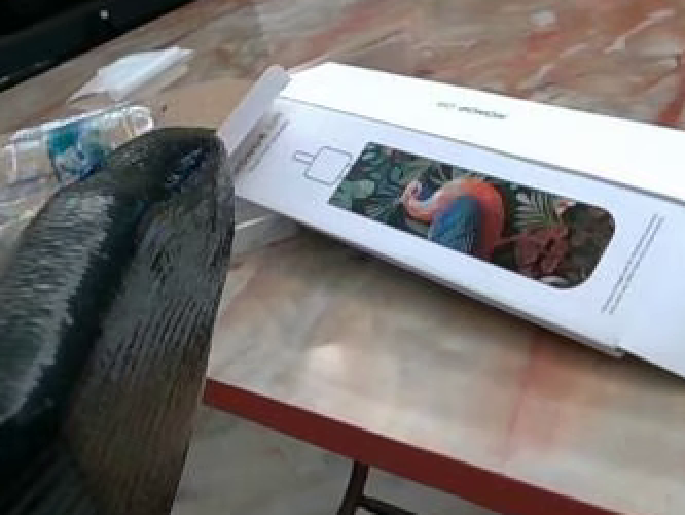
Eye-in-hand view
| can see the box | yes |
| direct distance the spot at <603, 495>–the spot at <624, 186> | 11.7 cm |
